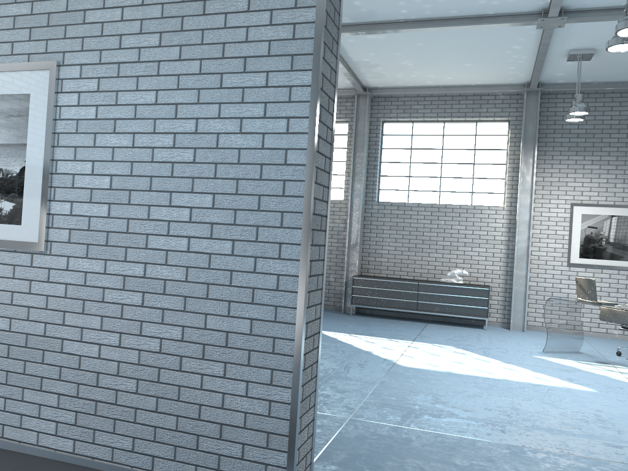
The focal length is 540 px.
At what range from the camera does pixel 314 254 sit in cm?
254

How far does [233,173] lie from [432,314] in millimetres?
6905

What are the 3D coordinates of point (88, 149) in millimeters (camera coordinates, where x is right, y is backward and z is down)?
(-1172, -2820, -444)

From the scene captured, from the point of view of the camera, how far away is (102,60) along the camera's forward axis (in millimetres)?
2808

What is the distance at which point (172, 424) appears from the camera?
262cm

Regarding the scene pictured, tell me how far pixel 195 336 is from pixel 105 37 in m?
1.60

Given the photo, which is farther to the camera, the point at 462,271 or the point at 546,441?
the point at 462,271

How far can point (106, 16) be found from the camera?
2.81 metres

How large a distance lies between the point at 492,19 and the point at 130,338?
18.4 feet

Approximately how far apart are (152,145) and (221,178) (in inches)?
16.5

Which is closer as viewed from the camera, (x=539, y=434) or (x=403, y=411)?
(x=539, y=434)

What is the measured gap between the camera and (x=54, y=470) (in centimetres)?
200

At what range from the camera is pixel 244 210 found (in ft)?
8.33

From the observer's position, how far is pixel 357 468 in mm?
3022

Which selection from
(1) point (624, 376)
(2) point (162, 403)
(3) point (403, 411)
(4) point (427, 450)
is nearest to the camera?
(2) point (162, 403)

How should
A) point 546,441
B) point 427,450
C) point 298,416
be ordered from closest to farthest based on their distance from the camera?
point 298,416, point 427,450, point 546,441

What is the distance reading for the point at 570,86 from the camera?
8640 millimetres

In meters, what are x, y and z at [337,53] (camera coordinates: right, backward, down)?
(0.12, -2.70, -0.90)

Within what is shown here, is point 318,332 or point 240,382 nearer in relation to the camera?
point 240,382

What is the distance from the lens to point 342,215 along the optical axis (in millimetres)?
9941

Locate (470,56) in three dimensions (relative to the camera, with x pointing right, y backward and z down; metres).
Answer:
(2.22, -7.72, -2.55)

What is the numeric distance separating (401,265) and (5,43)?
7.51 m

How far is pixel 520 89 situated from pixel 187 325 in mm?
7927
